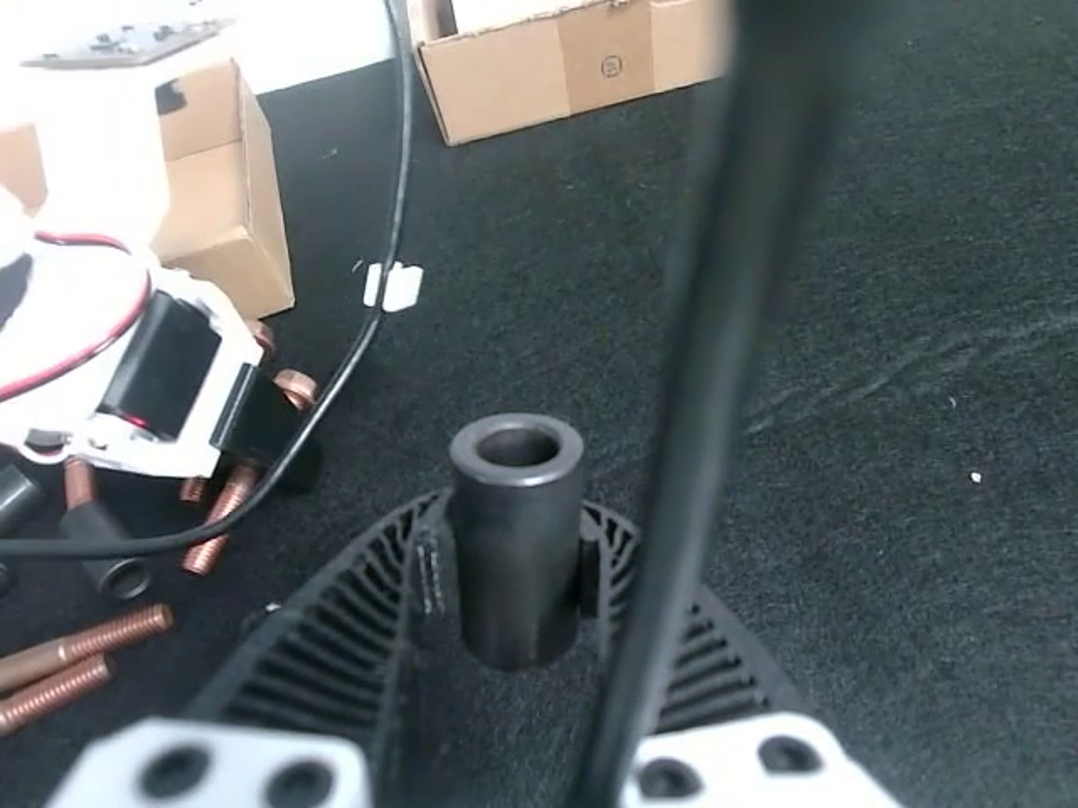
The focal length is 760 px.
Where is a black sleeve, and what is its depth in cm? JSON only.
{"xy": [517, 505], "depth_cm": 10.3}
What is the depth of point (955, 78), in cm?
31.7
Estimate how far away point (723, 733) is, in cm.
7.7
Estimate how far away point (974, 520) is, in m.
0.203
